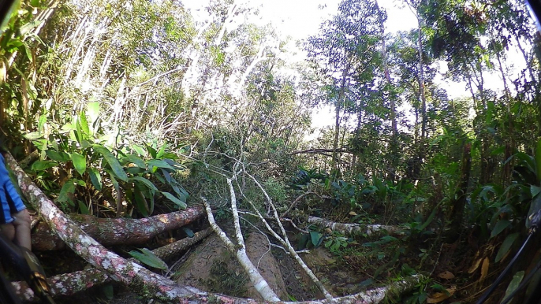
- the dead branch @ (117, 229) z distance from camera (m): 3.4
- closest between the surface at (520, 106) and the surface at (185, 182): surface at (520, 106)
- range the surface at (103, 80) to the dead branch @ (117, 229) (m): 1.8
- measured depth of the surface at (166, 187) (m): 4.9
